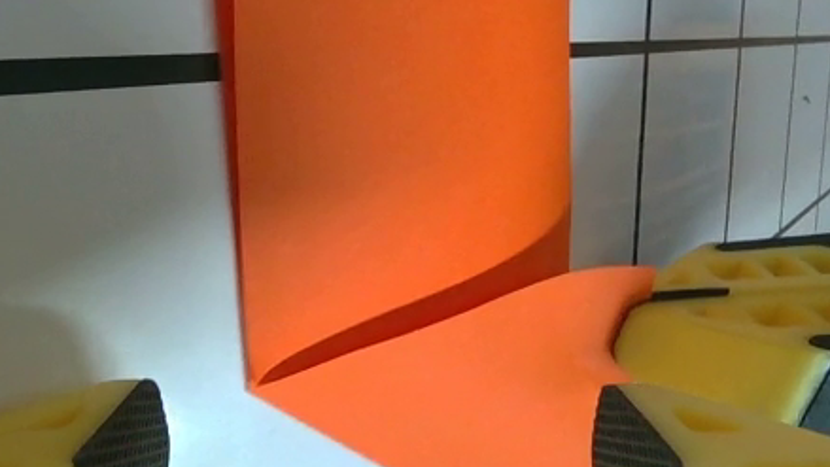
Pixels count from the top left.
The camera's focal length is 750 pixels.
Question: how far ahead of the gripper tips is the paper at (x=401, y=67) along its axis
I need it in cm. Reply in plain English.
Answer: Only counting the approach direction, the paper at (x=401, y=67) is forward of the fingertip plane by 5.6 centimeters.

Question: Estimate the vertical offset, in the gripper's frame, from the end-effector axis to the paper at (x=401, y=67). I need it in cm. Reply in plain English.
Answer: The gripper's vertical error to the paper at (x=401, y=67), expressed in its own frame, is 2.6 centimeters up.

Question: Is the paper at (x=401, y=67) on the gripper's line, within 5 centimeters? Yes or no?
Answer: yes

